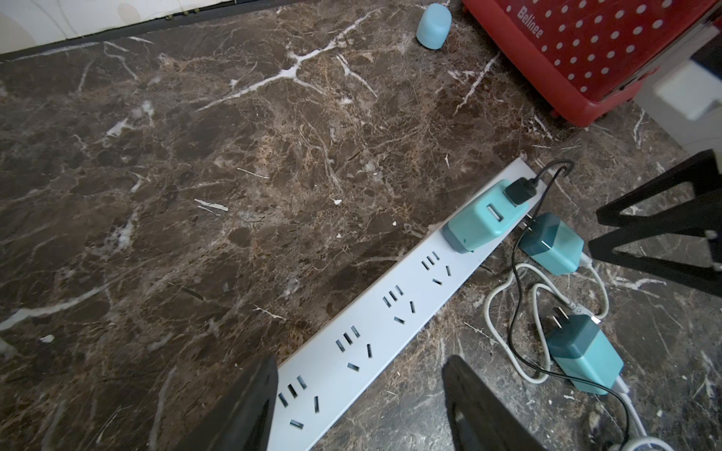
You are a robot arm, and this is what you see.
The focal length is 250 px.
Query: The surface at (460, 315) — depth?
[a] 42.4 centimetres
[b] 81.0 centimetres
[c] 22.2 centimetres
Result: c
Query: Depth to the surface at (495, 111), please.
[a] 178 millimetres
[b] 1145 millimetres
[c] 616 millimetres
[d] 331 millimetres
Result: d
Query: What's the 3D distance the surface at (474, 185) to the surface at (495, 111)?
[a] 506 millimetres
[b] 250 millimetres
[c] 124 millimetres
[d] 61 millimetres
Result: c
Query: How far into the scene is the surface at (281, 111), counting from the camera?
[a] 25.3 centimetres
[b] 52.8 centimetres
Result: a
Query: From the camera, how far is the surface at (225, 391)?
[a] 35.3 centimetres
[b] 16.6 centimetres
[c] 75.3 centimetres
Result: b
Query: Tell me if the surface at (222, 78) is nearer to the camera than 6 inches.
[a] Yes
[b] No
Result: b
